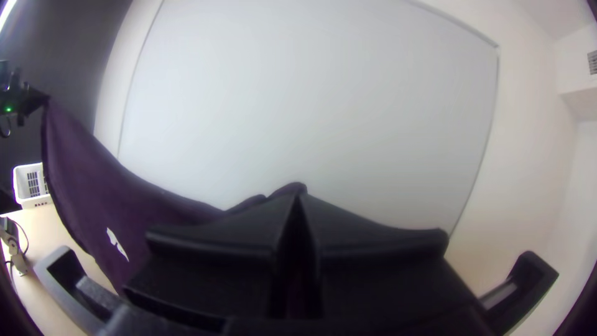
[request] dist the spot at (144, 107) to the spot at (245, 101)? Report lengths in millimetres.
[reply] 681 millimetres
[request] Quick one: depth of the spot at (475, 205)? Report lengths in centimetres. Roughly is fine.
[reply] 63 centimetres
